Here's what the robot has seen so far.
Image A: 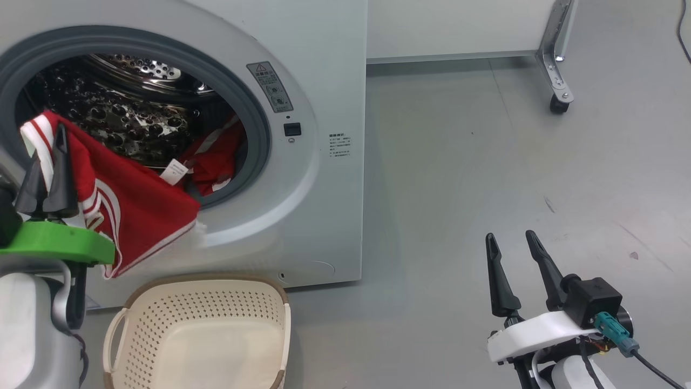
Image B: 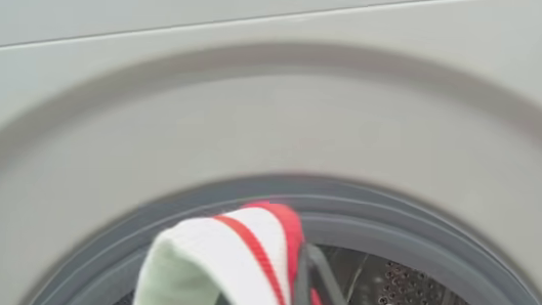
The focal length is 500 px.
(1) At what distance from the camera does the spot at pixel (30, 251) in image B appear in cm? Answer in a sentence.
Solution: The camera is 21.1 cm from the spot at pixel (30, 251) in image B.
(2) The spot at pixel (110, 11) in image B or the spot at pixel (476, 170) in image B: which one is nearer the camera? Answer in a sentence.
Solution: I'd say the spot at pixel (110, 11) in image B.
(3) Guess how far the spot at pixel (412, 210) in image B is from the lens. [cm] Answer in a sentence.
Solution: Its depth is about 21.4 cm.
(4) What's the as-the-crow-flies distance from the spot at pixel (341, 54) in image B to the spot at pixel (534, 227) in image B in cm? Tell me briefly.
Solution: Estimated: 11.6 cm.
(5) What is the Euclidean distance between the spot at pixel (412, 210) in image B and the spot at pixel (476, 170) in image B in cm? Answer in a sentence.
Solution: My estimate is 3.2 cm.
